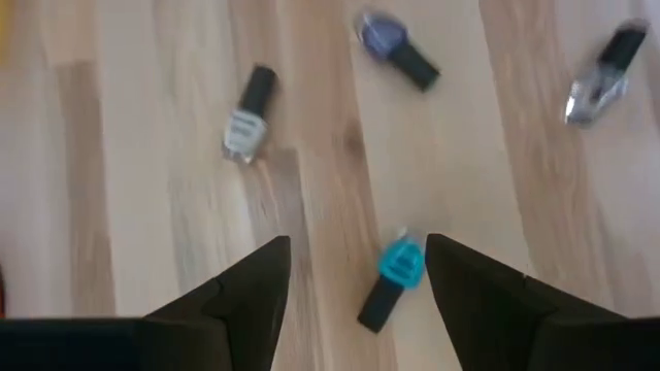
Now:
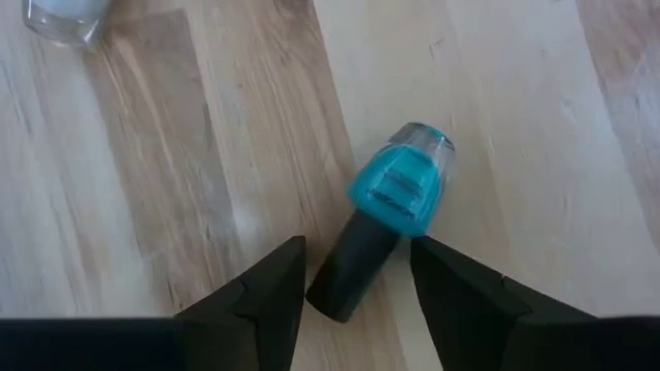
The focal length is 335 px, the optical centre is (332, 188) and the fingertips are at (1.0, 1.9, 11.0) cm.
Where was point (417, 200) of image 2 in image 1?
[412, 270]
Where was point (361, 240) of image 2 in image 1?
[383, 291]
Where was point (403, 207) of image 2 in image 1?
[405, 274]
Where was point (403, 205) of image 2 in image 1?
[405, 273]
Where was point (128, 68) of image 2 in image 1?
[263, 177]
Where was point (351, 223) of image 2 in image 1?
[378, 281]
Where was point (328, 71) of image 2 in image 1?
[370, 192]
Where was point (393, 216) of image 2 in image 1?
[399, 281]
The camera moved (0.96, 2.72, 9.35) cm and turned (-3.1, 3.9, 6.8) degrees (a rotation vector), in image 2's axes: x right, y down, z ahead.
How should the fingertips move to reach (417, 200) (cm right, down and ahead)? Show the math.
Same point in image 1: (412, 270)
Lens distortion: small
Corrected for the turn = (412, 270) rotated by (3.1, -3.9, -6.8) degrees = (395, 242)
Disparity in y = 242 - 200 = 42 px
Pixels from centre = 242 - 188 = 54 px
Depth = (focal length × move down - pixels from centre × move ahead) / disparity = (335 × 2.72 - 54 × 9.35) / 42 = (911.2 - 504.9) / 42 = 406.3 / 42 = 9.7 cm
Right of the camera = (x - centre x) × depth / focal length = (417 - 332) × 9.7 / 335 = 2.5 cm
Down from the camera = (y - centre y) × depth / focal length = (200 - 188) × 9.7 / 335 = 0.3 cm
From the fingertips = (right, down, depth) - fingertips = (2.5, 0.3, 9.7) - (1.0, 1.9, 11.0) = (1.5, -1.6, -1.3) cm
If I closed now, would that point be between the fingertips? no
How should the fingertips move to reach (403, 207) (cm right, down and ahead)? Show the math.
Same point in image 1: (405, 274)
Lens distortion: small
Corrected for the turn = (405, 274) rotated by (3.1, -3.9, -6.8) degrees = (389, 246)
Disparity in y = 246 - 207 = 39 px
Pixels from centre = 246 - 188 = 58 px
Depth = (focal length × move down - pixels from centre × move ahead) / disparity = (335 × 2.72 - 58 × 9.35) / 39 = (911.2 - 542.3) / 39 = 368.9 / 39 = 9.5 cm
Right of the camera = (x - centre x) × depth / focal length = (403 - 332) × 9.5 / 335 = 2.0 cm
Down from the camera = (y - centre y) × depth / focal length = (207 - 188) × 9.5 / 335 = 0.5 cm
From the fingertips = (right, down, depth) - fingertips = (2.0, 0.5, 9.5) - (1.0, 1.9, 11.0) = (1.0, -1.4, -1.5) cm
If I closed now, would that point be between the fingertips? maybe
